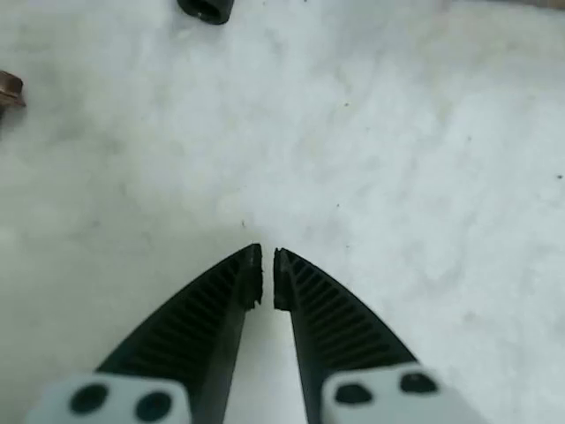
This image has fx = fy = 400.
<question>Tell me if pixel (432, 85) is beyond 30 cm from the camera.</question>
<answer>No.</answer>
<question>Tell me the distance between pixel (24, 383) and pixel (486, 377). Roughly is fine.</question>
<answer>About 14 cm.</answer>
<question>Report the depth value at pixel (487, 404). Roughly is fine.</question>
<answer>About 12 cm.</answer>
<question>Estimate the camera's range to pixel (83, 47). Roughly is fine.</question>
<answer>About 13 cm.</answer>
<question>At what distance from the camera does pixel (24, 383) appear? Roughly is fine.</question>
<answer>About 12 cm.</answer>
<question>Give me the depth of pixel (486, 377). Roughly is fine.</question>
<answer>About 12 cm.</answer>
